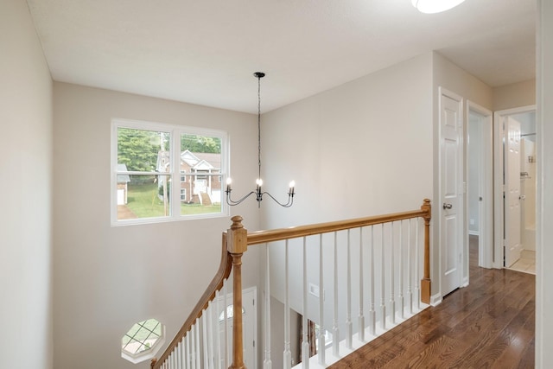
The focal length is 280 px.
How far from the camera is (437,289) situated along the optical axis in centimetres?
268

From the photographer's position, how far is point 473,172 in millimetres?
5926

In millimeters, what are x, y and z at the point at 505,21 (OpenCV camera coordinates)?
(1780, -1272, 2168)

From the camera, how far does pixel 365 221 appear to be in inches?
81.3

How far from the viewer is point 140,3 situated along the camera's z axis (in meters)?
1.95

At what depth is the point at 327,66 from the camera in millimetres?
2977

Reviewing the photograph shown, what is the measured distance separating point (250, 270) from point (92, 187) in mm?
2784

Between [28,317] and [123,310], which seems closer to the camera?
[28,317]

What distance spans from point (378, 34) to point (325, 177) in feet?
6.13

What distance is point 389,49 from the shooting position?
259 centimetres

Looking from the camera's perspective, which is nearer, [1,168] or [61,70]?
[1,168]

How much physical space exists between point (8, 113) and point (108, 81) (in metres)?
2.03

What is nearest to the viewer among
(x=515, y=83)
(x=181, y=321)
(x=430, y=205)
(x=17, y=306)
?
(x=17, y=306)

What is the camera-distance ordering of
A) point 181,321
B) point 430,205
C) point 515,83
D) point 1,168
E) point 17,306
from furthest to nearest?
1. point 181,321
2. point 515,83
3. point 430,205
4. point 17,306
5. point 1,168

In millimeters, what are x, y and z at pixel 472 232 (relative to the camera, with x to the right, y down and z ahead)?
(4270, 1037, 6074)

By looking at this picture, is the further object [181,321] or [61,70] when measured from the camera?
[181,321]

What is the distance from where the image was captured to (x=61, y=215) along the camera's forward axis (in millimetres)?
3361

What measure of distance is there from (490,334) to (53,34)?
4226 mm

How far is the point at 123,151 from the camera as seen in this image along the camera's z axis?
3893mm

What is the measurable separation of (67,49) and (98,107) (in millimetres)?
1130

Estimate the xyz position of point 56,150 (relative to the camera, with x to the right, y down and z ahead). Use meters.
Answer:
(-2.64, -0.41, 3.35)

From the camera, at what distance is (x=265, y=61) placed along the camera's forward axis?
2.86m

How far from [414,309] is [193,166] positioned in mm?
3541
